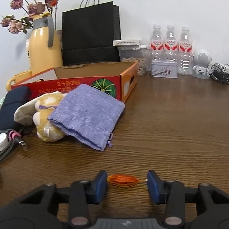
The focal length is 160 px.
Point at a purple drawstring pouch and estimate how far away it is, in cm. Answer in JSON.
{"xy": [88, 112], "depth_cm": 23.7}
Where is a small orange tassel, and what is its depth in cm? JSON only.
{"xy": [124, 180], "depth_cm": 15.9}
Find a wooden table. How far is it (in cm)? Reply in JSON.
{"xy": [191, 132], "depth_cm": 25.2}
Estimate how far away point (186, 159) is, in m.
0.197
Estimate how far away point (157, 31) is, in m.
0.581
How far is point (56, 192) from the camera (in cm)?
8.6
